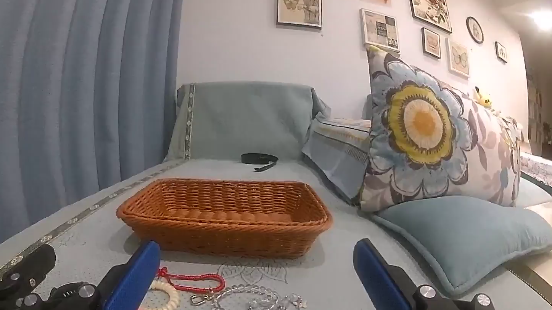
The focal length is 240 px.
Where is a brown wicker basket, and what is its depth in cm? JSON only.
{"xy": [254, 228], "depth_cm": 26.1}
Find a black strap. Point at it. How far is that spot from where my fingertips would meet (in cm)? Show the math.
Where the fingertips would meet: pixel (260, 242), depth: about 12.9 cm
Black strap: pixel (252, 158), depth: about 114.9 cm
Forward = object depth - fingertip depth = 114.9 - 12.9 = 102.0 cm
Right of the fingertips: about -3.2 cm
Down from the fingertips: about -13.3 cm
Straight-line distance = sqrt(forward^2 + right^2 + down^2) = sqrt(102.0^2 + (-3.2)^2 + (-13.3)^2) = 102.9 cm
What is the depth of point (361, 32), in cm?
127.6
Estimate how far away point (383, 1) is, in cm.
119.9
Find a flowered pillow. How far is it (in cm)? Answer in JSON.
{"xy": [436, 142], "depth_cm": 37.9}
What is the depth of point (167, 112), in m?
1.31
